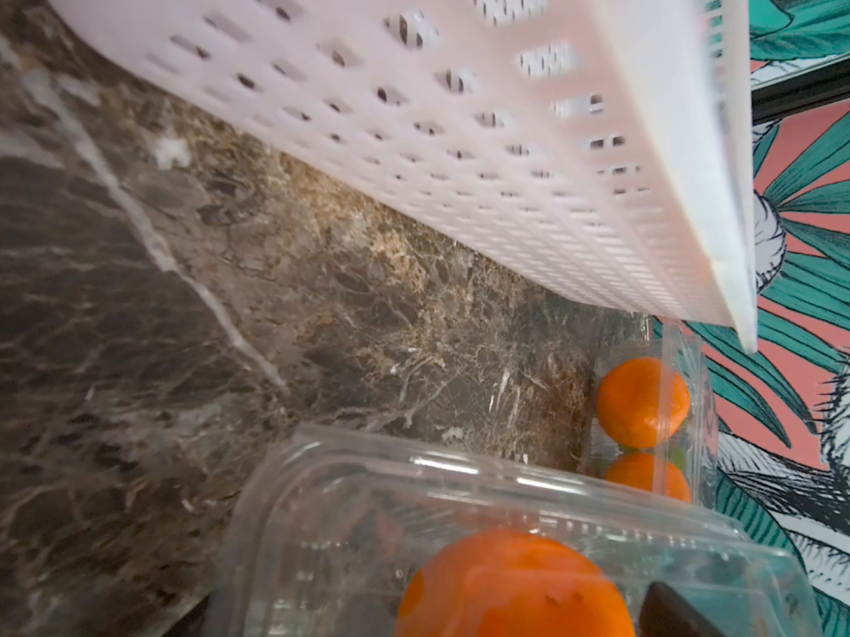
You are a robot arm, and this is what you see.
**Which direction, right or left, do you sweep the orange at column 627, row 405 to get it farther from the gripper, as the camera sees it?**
Right

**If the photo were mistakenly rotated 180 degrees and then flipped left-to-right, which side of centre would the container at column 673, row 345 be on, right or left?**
Right

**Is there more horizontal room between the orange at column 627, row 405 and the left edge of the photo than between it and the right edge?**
Yes

